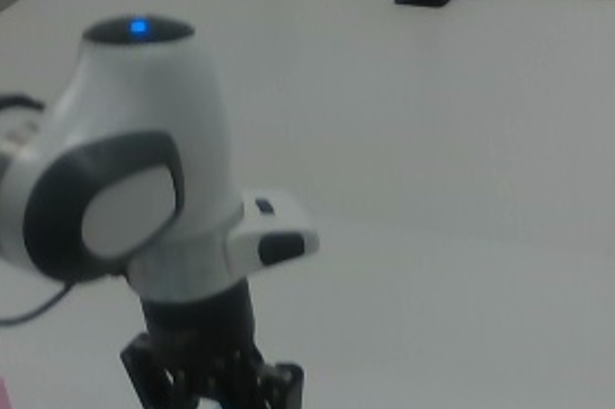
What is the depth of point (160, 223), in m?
0.798
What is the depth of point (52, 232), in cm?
75.7
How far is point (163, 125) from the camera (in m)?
0.800
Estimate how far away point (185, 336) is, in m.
0.893
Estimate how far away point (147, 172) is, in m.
0.779
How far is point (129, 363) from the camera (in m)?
0.975
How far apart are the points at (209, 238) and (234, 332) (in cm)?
8.1
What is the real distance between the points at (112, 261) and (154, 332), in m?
0.129
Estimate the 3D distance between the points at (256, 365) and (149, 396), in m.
0.101
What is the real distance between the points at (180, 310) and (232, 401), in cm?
8.9
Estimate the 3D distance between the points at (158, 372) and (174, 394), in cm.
3.6
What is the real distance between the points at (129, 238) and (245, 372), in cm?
17.5
